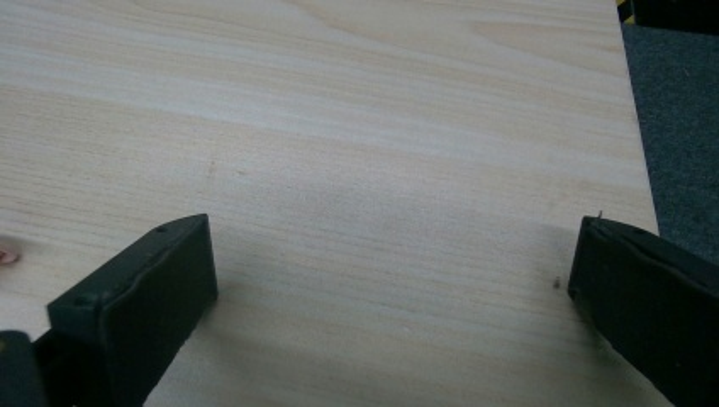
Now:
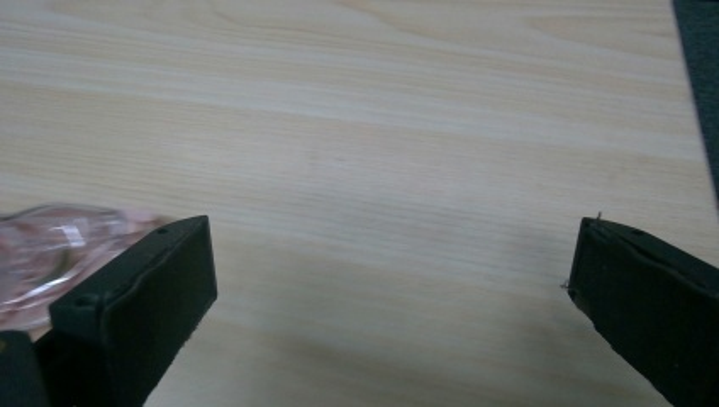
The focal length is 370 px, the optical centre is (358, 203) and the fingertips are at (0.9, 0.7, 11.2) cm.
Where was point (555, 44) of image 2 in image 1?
[498, 53]
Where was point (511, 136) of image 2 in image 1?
[443, 153]
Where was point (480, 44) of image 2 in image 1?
[418, 48]
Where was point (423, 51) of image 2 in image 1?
[353, 52]
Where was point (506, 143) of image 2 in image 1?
[437, 160]
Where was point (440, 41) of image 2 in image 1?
[373, 41]
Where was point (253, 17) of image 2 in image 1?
[162, 1]
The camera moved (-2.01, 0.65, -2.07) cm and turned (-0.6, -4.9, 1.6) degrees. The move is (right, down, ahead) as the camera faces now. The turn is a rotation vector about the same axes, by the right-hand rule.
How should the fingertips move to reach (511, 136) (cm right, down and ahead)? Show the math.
Match in image 1: (443, 153)
Lens distortion: small
Without the rotation = (443, 153) rotated by (0.6, 4.9, -1.6) degrees = (476, 145)
Parallax in x = 476 - 511 = -35 px
Pixels from centre = 476 - 358 = 118 px
Depth = (focal length * move right - pixels from centre * move ahead) / parallax = (370 * (-2.01) - 118 * (-2.07)) / (-35) = (-743.7 - (-244.26)) / (-35) = -499.44 / (-35) = 14.3 cm
Right of the camera = (x - centre x) * depth / focal length = (511 - 358) * 14.3 / 370 = 5.9 cm
Down from the camera = (y - centre y) * depth / focal length = (136 - 203) * 14.3 / 370 = -2.6 cm
From the fingertips = (right, down, depth) - fingertips = (5.9, -2.6, 14.3) - (0.9, 0.7, 11.2) = (5.0, -3.3, 3.1) cm
Between the fingers? no
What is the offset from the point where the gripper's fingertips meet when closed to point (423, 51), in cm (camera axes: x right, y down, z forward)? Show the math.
Match in image 1: (353, 52)
Lens distortion: small
Without the rotation = (353, 52) rotated by (0.6, 4.9, -1.6) degrees = (380, 47)
Parallax in x = 380 - 423 = -43 px
Pixels from centre = 380 - 358 = 22 px
Depth = (focal length * move right - pixels from centre * move ahead) / parallax = (370 * (-2.01) - 22 * (-2.07)) / (-43) = (-743.7 - (-45.54)) / (-43) = -698.16 / (-43) = 16.2 cm
Right of the camera = (x - centre x) * depth / focal length = (423 - 358) * 16.2 / 370 = 2.8 cm
Down from the camera = (y - centre y) * depth / focal length = (51 - 203) * 16.2 / 370 = -6.7 cm
From the fingertips = (right, down, depth) - fingertips = (2.8, -6.7, 16.2) - (0.9, 0.7, 11.2) = (1.9, -7.4, 5.0) cm
Between the fingers? no
